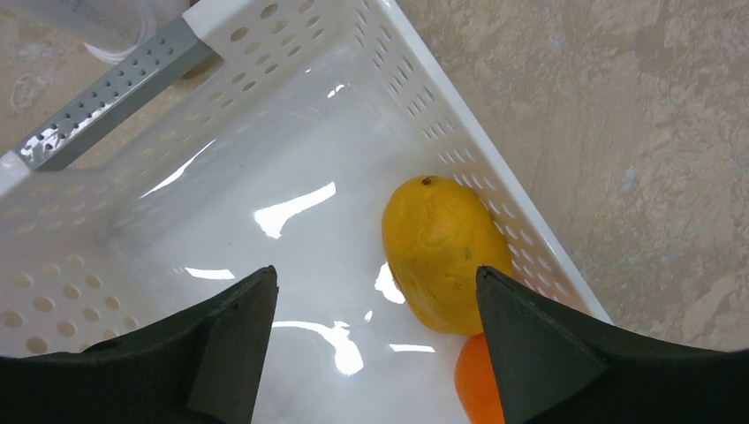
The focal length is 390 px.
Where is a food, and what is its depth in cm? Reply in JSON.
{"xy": [443, 238], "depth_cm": 17.2}
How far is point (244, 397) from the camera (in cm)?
11.5
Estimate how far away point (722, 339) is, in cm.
25.8
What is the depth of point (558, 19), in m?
0.224
